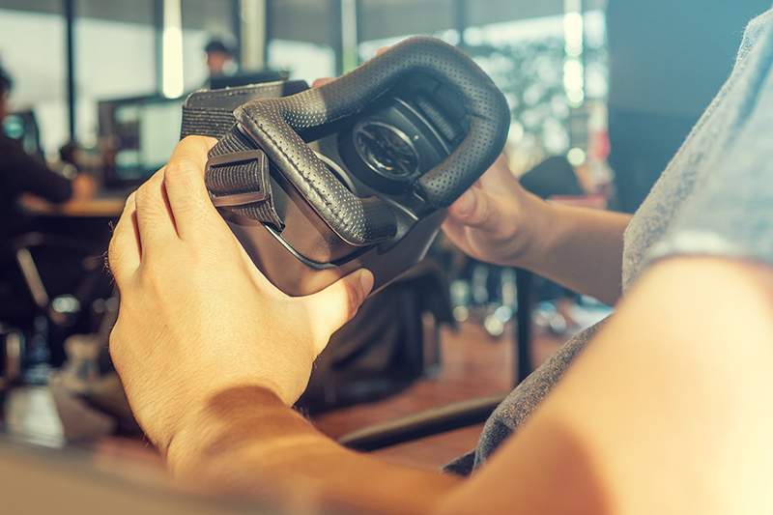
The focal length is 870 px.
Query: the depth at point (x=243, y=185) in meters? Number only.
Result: 0.476
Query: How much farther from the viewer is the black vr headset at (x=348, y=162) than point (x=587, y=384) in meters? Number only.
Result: 0.228
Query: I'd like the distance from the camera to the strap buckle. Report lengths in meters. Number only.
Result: 0.479
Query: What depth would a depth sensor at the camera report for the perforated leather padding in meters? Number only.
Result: 0.514
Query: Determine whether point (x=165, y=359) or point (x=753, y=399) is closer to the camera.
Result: point (x=753, y=399)
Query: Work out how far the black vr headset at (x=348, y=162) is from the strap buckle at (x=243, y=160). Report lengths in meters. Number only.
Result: 0.079
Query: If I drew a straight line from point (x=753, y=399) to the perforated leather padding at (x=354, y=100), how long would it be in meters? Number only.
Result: 0.299
